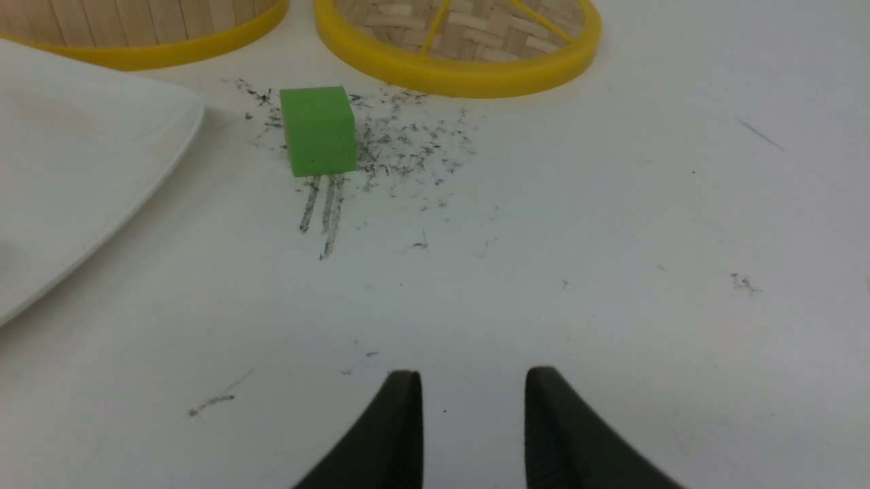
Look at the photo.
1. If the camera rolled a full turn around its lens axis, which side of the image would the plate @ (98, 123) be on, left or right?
Left.
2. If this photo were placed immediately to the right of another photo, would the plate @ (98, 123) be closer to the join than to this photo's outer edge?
Yes.
